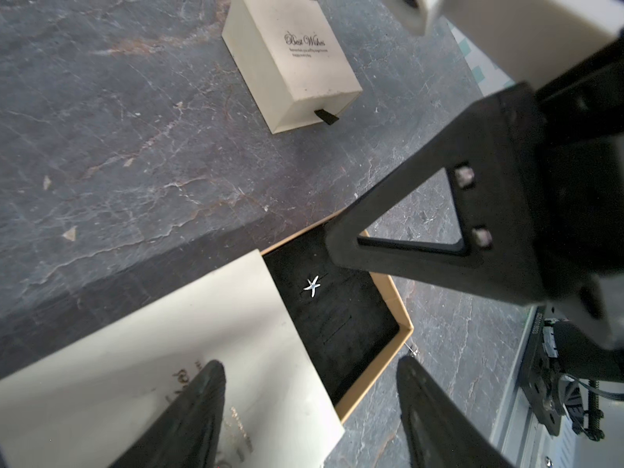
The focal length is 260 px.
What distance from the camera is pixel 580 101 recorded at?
7.3cm

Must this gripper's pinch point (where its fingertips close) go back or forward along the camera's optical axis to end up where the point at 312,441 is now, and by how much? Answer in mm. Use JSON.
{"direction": "forward", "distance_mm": 20}

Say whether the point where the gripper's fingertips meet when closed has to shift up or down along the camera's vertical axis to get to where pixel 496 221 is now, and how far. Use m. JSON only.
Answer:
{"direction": "up", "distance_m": 0.052}

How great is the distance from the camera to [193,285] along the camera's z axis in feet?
0.352

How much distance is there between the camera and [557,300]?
84 millimetres

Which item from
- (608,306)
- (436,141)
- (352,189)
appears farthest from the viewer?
(352,189)

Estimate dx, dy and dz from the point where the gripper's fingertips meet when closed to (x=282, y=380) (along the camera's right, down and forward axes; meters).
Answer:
(-0.012, 0.012, 0.021)

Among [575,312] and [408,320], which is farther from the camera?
[408,320]

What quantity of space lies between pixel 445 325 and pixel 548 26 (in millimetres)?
223

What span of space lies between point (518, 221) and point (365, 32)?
325 millimetres

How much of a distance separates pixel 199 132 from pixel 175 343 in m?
0.119

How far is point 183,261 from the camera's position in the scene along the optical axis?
138mm

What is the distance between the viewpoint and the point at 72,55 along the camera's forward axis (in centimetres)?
13.4

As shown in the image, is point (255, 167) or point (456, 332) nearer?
point (255, 167)

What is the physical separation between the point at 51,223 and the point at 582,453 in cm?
54.9

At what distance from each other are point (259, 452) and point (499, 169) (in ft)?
0.430

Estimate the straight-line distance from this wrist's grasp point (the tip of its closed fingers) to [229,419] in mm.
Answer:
37

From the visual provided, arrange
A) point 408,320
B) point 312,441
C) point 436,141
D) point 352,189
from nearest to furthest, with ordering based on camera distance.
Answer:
point 436,141 < point 312,441 < point 408,320 < point 352,189

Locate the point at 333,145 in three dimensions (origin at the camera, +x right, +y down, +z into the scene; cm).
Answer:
(1.9, -7.3, 22.9)

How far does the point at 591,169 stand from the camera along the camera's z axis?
6.5 centimetres

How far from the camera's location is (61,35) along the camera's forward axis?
0.133m

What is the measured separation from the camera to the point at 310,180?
203 millimetres

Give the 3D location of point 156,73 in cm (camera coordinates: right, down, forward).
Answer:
(-9.5, -9.2, 15.6)

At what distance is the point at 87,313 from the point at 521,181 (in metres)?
0.173

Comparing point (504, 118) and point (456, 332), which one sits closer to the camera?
point (504, 118)

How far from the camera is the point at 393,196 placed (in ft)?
0.353

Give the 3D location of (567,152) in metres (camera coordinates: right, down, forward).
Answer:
(0.070, -0.021, 0.072)
